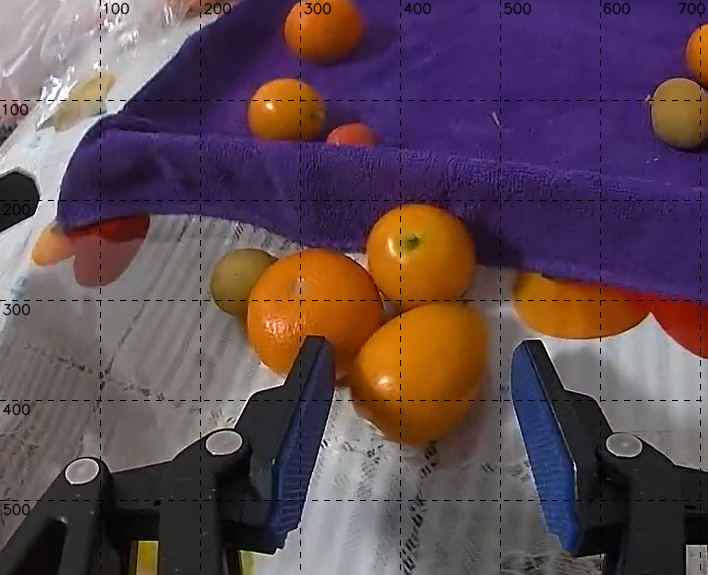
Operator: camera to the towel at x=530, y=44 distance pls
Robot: 21.3 centimeters.
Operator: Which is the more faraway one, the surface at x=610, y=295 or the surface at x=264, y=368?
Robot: The surface at x=264, y=368.
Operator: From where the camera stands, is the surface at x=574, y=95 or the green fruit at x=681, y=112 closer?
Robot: The green fruit at x=681, y=112.
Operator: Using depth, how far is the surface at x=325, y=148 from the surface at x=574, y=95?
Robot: 11.7 centimeters.
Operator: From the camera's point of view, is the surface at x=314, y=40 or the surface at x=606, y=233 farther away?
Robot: The surface at x=314, y=40.
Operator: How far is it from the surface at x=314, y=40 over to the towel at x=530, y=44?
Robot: 11.2 centimeters.
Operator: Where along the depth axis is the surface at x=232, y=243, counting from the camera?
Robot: 19.4 centimeters.
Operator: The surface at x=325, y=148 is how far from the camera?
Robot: 14.9 centimeters.
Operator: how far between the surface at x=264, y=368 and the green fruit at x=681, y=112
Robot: 17.3 centimeters.
